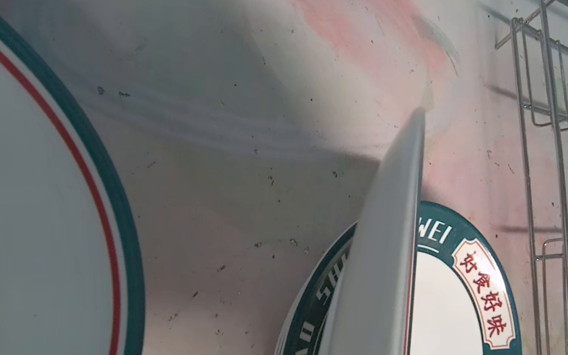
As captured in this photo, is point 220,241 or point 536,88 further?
point 536,88

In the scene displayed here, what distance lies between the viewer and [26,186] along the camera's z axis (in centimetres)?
12.6

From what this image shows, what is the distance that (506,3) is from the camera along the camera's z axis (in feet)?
1.117

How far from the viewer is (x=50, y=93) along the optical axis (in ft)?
0.413

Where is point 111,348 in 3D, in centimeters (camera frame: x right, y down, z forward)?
(-5.5, 5.2, 11.9)

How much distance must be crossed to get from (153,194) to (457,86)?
235 mm

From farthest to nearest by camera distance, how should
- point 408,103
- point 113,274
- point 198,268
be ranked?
point 408,103 → point 198,268 → point 113,274

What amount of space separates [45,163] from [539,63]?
40.0 centimetres

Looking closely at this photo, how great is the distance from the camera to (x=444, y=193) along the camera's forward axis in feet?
0.872

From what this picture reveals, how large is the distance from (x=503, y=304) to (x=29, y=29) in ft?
0.922

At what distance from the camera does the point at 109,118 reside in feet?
0.584

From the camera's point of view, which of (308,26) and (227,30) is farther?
(308,26)

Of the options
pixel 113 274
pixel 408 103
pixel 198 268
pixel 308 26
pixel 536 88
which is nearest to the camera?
pixel 113 274

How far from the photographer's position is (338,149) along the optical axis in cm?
23.0

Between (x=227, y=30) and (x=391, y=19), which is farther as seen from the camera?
(x=391, y=19)

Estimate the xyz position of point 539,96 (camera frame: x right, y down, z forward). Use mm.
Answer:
(238, -68, 344)

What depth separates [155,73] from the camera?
0.628ft

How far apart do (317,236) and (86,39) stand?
0.137 meters

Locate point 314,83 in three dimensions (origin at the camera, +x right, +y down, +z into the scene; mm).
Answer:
(19, -49, 232)

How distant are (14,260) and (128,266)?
0.034m

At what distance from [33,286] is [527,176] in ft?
1.157

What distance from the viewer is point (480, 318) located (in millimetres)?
220

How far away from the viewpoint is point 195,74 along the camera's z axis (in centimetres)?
20.0
